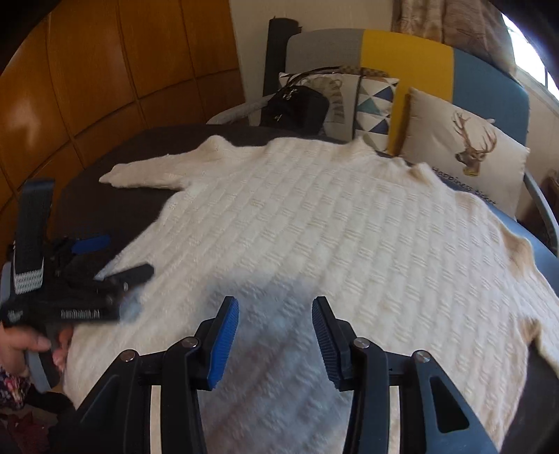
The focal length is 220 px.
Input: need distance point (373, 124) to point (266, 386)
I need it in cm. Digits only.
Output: 77.2
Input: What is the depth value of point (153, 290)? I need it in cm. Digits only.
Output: 16.0
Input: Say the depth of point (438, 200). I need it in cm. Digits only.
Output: 21.4
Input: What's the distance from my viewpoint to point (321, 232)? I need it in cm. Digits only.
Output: 19.4
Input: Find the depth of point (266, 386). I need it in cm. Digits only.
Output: 11.3
